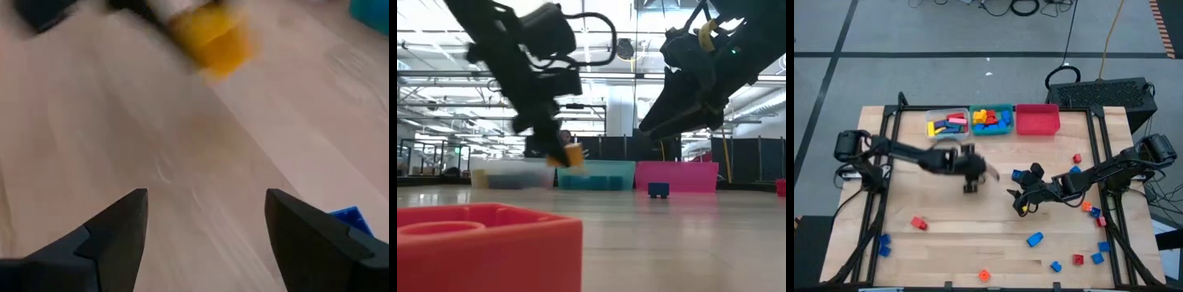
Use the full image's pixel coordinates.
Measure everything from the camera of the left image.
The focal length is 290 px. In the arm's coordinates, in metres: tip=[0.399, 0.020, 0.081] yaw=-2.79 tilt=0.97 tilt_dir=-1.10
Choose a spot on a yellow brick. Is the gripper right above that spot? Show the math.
Yellow brick: pixel (214, 38)
Spot straight below the gripper: (220, 258)
Offset right in the image ≈ 0.009 m (as if seen from straight overhead; perspective puts the point's pixel left of the landing spot)
Offset up in the image ≈ 0.105 m
Image right, in the arm's axes = (cos(yaw), sin(yaw)) = (cos(-2.79), sin(-2.79)) = (-0.939, -0.344)
Image up, in the arm's axes = (-sin(yaw), cos(yaw)) = (0.344, -0.939)
Move = offset right · image right + offset up · image up = 0.009 · (-0.939, -0.344) + 0.105 · (0.344, -0.939) = (0.028, -0.102) m
Goal = tip + move = (0.399, 0.020) + (0.028, -0.102) = (0.427, -0.082) m
Length of the move = √(0.028² + (-0.102)²) = 0.106 m
Lined up (within 0.02 m)? 0.106 ≥ 0.02, so no
